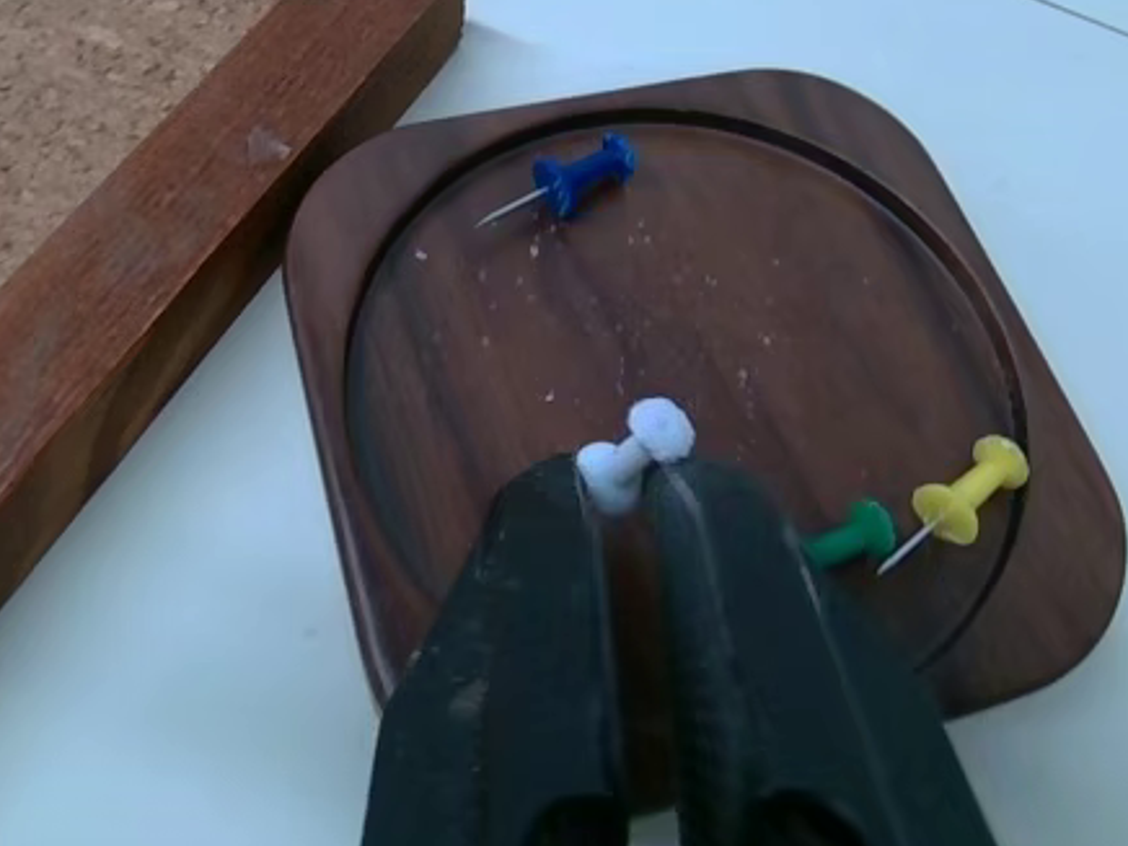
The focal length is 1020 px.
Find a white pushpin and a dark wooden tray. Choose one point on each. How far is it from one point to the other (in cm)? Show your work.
White pushpin: pixel (661, 430), depth ≈ 10.3 cm
Dark wooden tray: pixel (785, 275), depth ≈ 13.3 cm
Difference in the image plane ≈ 2.8 cm
Depth difference = 13.3 - 10.3 = 3.0 cm
Straight-line distance = √(difference in the image plane² + depth difference²) = √(2.8² + 3.0²) = 4.1 cm
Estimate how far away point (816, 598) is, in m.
0.07
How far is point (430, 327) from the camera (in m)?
0.12
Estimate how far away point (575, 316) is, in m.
0.13
